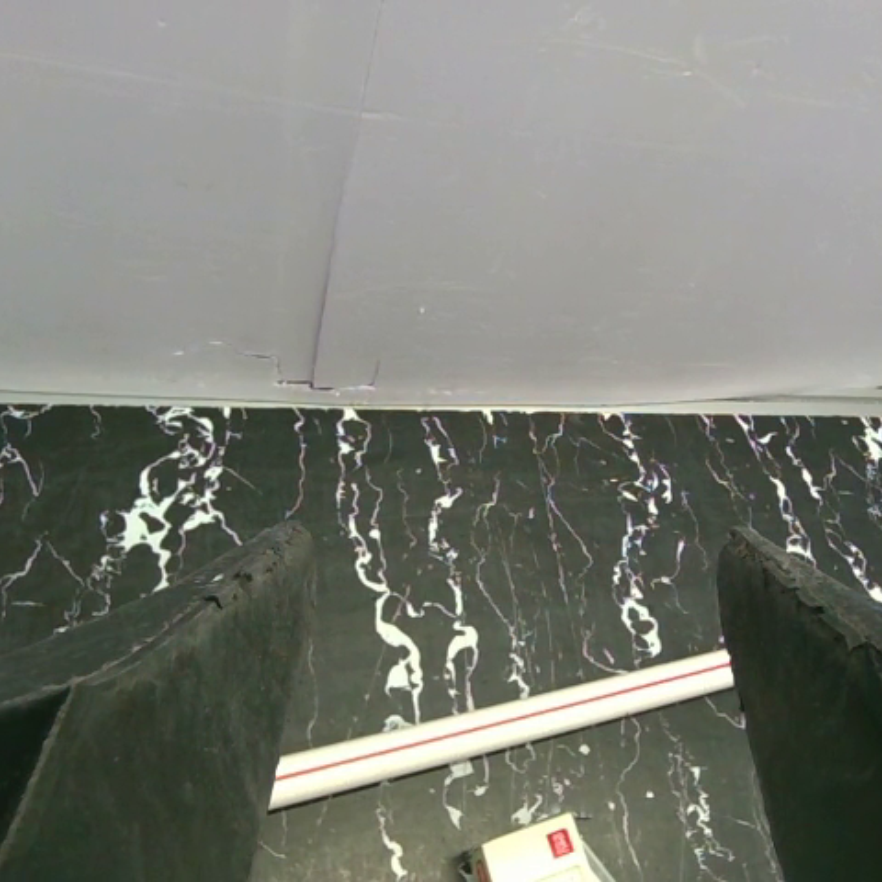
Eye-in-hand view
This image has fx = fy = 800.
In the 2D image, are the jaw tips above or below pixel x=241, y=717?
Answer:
Above.
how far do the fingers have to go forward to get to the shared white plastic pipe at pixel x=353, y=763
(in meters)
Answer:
0.060 m.
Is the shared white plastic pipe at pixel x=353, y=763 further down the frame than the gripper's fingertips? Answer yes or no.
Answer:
Yes.
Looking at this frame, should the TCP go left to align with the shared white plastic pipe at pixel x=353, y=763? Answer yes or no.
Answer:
Yes.
